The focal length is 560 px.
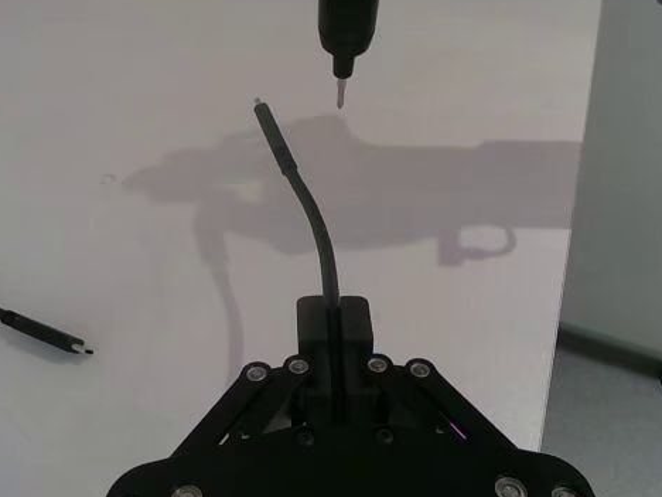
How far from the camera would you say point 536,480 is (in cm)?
10.6

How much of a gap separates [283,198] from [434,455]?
209 millimetres

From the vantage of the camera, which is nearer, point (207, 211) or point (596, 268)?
point (207, 211)

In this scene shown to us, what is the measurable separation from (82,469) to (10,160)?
19.0 cm

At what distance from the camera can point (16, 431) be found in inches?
8.01

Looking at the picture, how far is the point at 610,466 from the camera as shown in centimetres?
101.5

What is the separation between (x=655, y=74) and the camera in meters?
0.715

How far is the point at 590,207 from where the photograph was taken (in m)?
0.901

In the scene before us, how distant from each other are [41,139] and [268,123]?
0.133 m

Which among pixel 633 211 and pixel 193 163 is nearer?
pixel 193 163

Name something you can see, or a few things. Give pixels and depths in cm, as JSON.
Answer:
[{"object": "slim plug", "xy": [273, 130], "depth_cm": 33.8}]

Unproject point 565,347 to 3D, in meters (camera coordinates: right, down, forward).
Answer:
(0.486, 0.206, 1.166)

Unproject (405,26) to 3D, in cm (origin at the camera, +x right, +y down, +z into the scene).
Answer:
(5.5, -16.6, 41.9)

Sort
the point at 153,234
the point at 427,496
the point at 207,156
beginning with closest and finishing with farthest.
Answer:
the point at 427,496 → the point at 153,234 → the point at 207,156

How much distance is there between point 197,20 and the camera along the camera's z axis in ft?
1.442

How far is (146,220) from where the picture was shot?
285 mm

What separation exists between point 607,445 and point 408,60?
0.939 metres

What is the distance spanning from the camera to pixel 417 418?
0.459 ft
